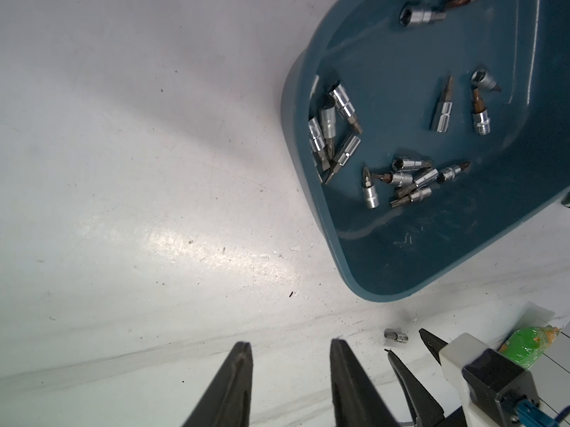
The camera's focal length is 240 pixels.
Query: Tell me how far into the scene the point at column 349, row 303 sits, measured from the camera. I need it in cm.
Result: Looking through the camera, the point at column 349, row 303 is about 26.0 centimetres away.
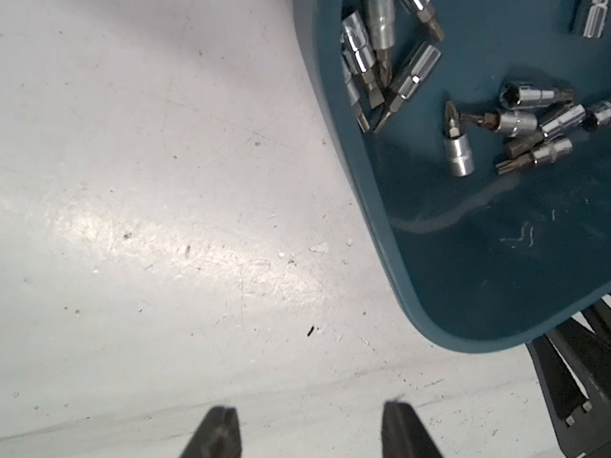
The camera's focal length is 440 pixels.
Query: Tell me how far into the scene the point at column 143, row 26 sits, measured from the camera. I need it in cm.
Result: Looking through the camera, the point at column 143, row 26 is about 13.7 centimetres away.
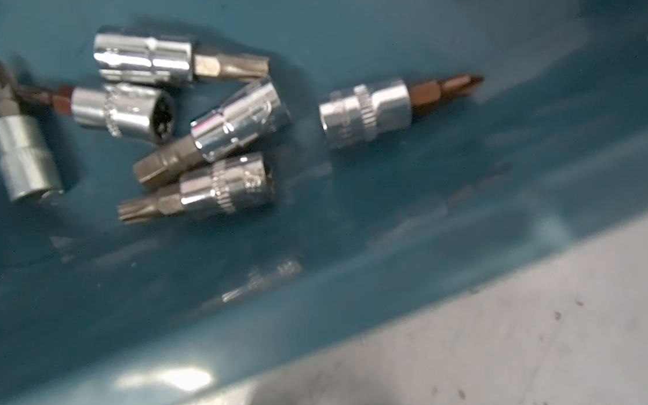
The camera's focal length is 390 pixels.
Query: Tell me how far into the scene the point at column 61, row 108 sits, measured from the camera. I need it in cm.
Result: Looking through the camera, the point at column 61, row 108 is about 9.4 centimetres away.
